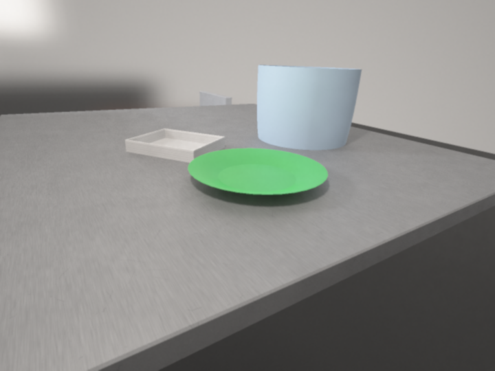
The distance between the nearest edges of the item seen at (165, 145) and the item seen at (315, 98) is 4.4 inches.
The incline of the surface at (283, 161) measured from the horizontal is 21 deg.
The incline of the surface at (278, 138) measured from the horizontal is 83 deg.
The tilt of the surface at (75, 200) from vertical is 90 deg.
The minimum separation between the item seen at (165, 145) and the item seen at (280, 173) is 0.9 inches.
